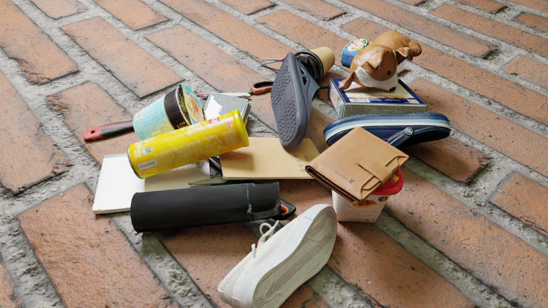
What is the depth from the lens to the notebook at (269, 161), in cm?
76.9
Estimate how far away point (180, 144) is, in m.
0.688
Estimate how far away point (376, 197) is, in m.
0.627
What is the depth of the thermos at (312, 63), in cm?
98.2
